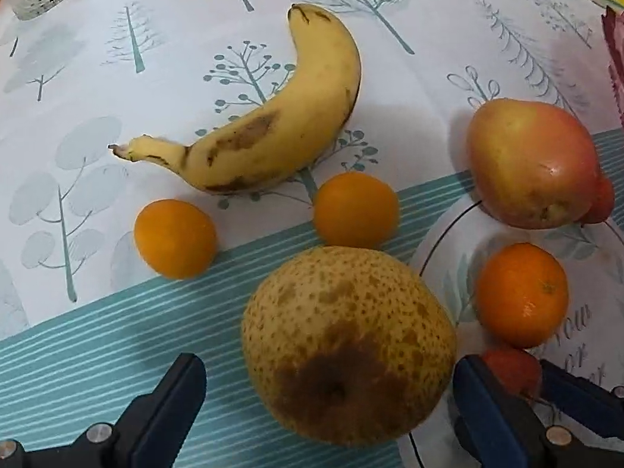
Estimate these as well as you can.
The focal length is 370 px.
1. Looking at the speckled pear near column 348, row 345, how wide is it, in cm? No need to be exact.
6 centimetres.
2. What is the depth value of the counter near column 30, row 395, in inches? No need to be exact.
5 inches.
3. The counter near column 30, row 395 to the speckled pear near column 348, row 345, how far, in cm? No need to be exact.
16 centimetres.
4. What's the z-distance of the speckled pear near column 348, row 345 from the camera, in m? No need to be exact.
0.09 metres.
